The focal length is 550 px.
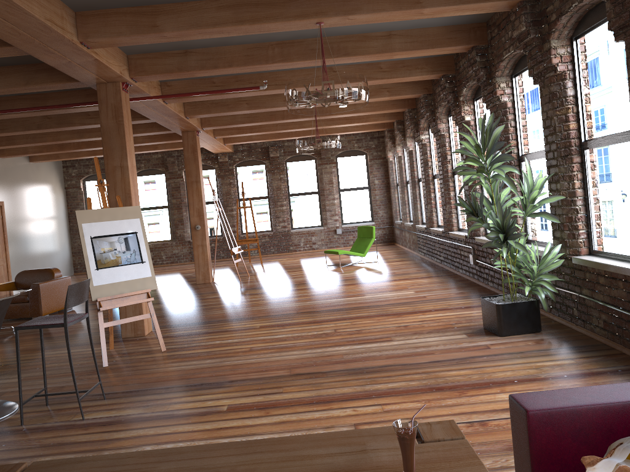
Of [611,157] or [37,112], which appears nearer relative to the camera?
[611,157]

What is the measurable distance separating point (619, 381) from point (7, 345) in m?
6.72

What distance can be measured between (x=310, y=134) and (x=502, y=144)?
9.34 meters

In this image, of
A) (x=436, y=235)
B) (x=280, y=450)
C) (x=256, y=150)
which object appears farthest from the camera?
(x=256, y=150)

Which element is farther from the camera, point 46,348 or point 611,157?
point 46,348

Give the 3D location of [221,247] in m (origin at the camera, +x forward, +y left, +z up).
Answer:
(15.81, 2.72, -1.06)

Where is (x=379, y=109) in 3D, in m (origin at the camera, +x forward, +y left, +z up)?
(10.98, -1.30, 2.04)

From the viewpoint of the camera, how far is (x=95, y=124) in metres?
9.45

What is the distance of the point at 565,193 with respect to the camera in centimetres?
512

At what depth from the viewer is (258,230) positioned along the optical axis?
629 inches

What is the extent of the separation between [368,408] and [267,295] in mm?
5236

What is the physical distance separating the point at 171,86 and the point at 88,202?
2.85 m

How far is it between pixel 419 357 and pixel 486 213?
4.92ft

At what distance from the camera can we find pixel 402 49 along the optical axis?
6574 millimetres

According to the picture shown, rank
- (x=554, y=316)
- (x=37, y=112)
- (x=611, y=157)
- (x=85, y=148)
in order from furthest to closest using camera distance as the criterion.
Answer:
(x=85, y=148) → (x=37, y=112) → (x=554, y=316) → (x=611, y=157)

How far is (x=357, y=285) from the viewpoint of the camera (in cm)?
891

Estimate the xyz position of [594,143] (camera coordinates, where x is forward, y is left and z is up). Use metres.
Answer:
(4.78, -2.45, 0.59)

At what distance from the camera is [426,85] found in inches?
375

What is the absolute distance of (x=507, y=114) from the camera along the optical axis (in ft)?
21.3

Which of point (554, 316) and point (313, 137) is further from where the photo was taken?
point (313, 137)

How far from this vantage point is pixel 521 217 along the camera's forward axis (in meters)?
6.50

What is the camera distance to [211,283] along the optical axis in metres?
10.9

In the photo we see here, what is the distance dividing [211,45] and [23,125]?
4841 mm
